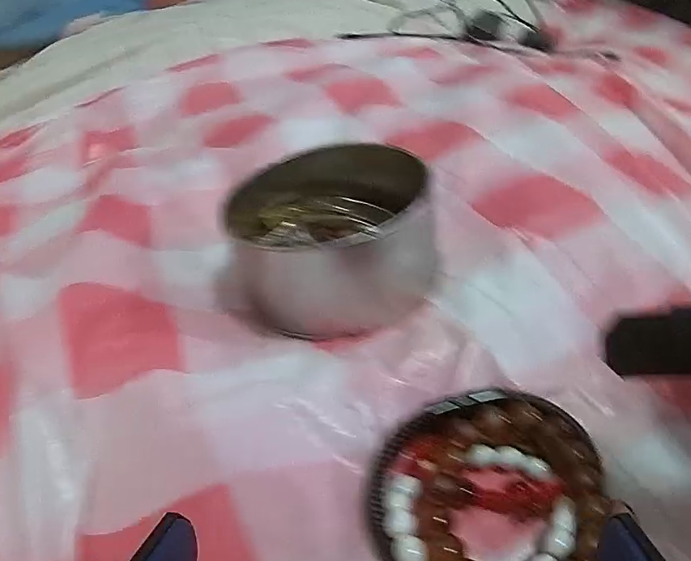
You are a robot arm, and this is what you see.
the point at 289,254 camera distance ... 19.1 cm
the point at 597,393 / the point at 617,358 distance ... 5.4 cm
the point at 617,358 depth (from camera) ... 12.5 cm
the point at 158,93 observed depth ... 47.6 cm
